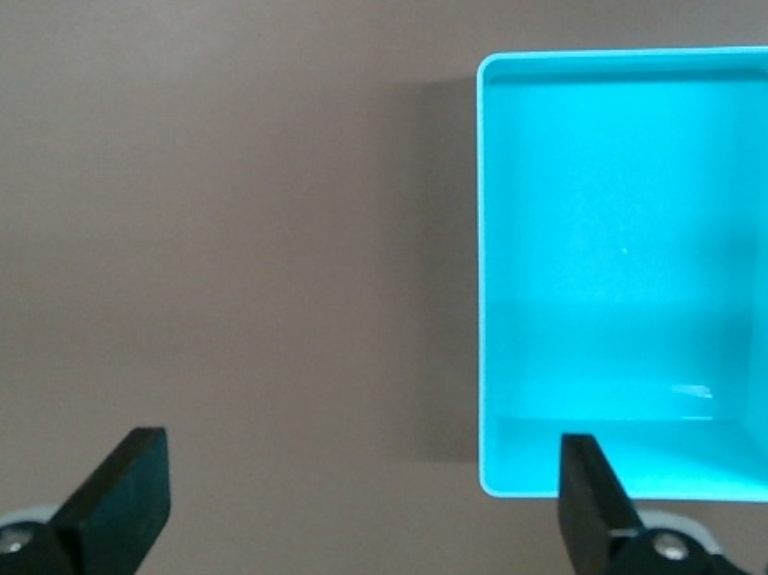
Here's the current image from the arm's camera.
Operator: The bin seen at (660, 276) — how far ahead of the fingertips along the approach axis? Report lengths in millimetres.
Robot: About 387 millimetres along the axis.
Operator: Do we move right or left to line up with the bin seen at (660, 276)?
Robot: That's right.
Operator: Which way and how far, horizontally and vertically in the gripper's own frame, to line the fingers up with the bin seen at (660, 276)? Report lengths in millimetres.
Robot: Go 220 millimetres to the right and 47 millimetres down.
